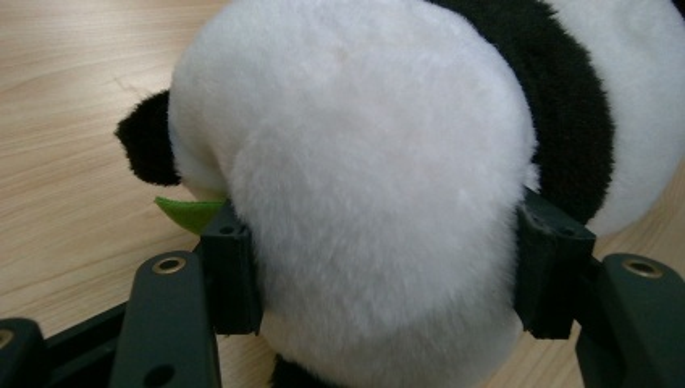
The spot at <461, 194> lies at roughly 71 mm from the camera.
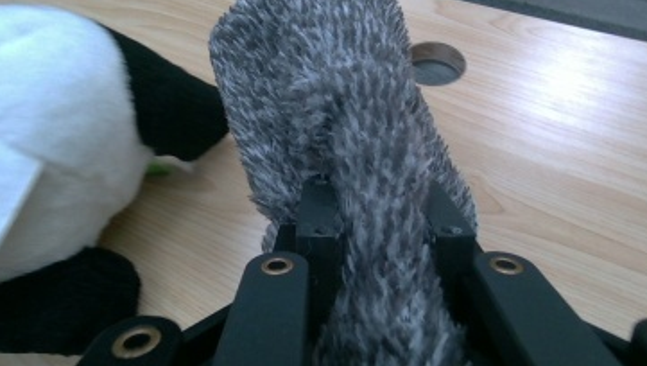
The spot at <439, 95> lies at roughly 271 mm from the camera.
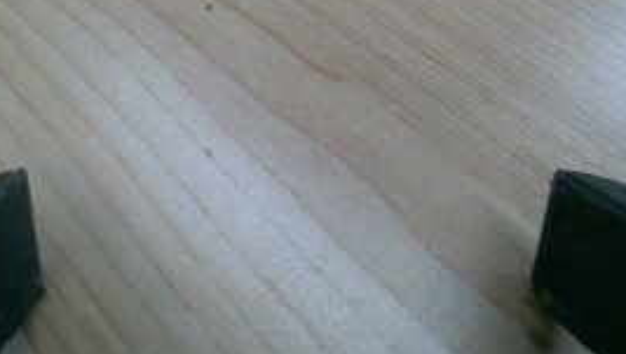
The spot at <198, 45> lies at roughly 116 mm from the camera.
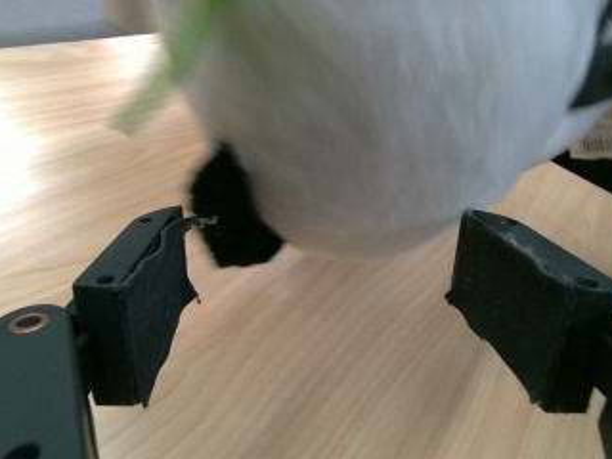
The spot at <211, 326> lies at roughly 211 mm from the camera.
